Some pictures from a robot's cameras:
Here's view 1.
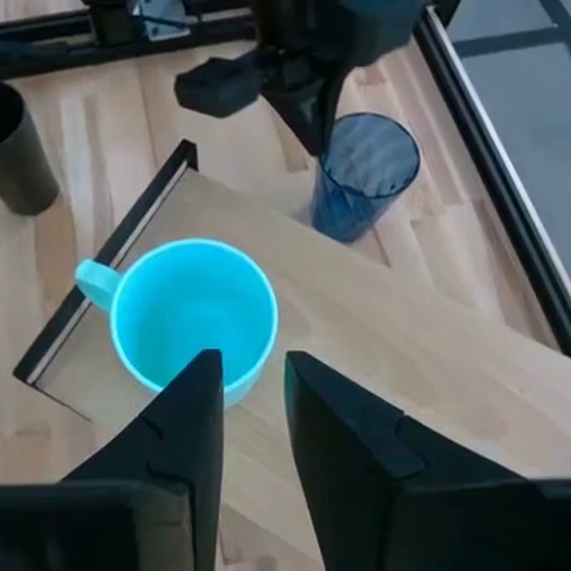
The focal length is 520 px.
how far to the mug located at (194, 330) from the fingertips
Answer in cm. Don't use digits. twenty-four centimetres
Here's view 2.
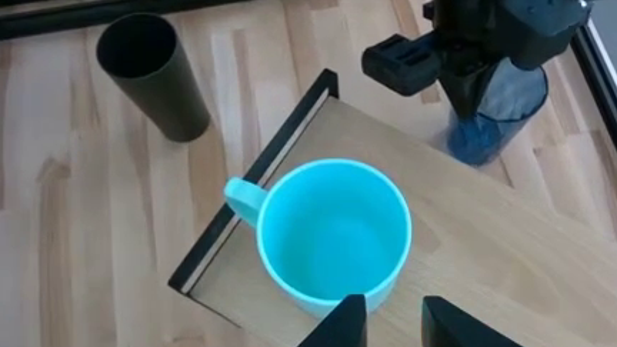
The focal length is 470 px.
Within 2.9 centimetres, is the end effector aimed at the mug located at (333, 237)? no
